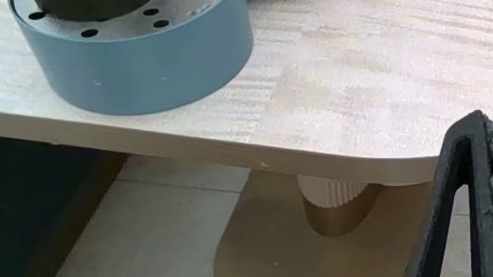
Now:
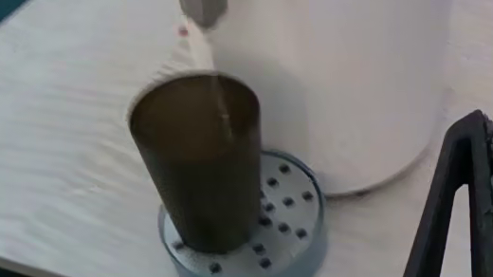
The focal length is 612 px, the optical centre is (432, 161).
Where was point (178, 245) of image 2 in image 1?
[36, 14]
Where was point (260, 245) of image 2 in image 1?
[153, 9]
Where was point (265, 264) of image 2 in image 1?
[161, 24]
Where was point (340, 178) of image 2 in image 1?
out of view
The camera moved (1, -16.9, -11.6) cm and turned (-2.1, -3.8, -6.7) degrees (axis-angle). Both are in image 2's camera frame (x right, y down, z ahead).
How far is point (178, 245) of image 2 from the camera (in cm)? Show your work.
Same point in image 1: (36, 14)
Lens distortion: small
Without the rotation = (36, 14) rotated by (2.1, 3.8, 6.7) degrees = (108, -46)
Parallax in y = -46 − 245 = -291 px
Pixels from centre = -46 − 161 = -207 px
Depth = (focal length × move down − pixels from centre × move ahead) / parallax = (612 × (-16.9) − (-207) × (-11.6)) / (-291) = (-10342.8 − 2401.2) / (-291) = -12744 / (-291) = 43.8 cm
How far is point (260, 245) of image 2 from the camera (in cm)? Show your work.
Same point in image 1: (153, 9)
Lens distortion: small
Without the rotation = (153, 9) rotated by (2.1, 3.8, 6.7) degrees = (218, -39)
Parallax in y = -39 − 245 = -284 px
Pixels from centre = -39 − 161 = -200 px
Depth = (focal length × move down − pixels from centre × move ahead) / parallax = (612 × (-16.9) − (-200) × (-11.6)) / (-284) = (-10342.8 − 2320) / (-284) = -12662.8 / (-284) = 44.6 cm
